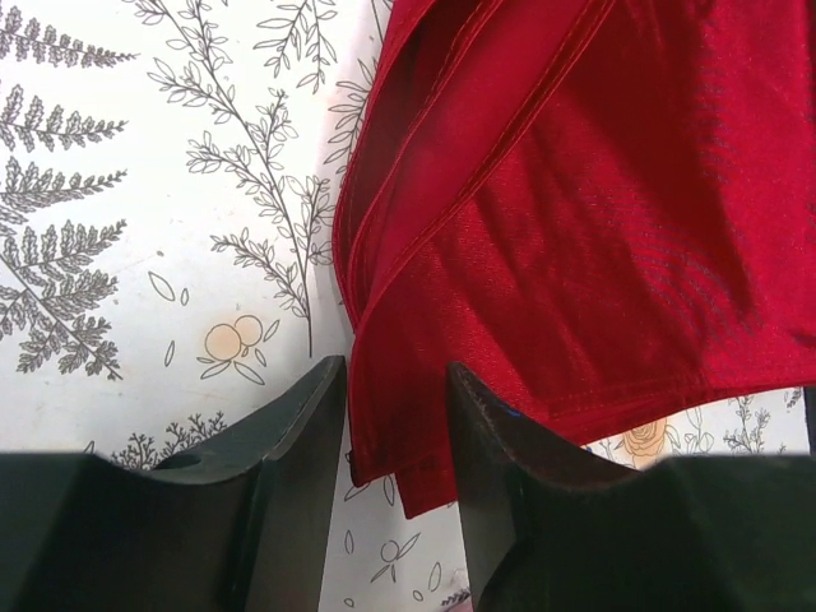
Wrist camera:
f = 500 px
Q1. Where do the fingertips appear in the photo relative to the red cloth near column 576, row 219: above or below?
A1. below

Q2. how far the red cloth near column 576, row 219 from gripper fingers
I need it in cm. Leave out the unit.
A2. 9

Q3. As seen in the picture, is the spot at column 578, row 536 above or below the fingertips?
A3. below

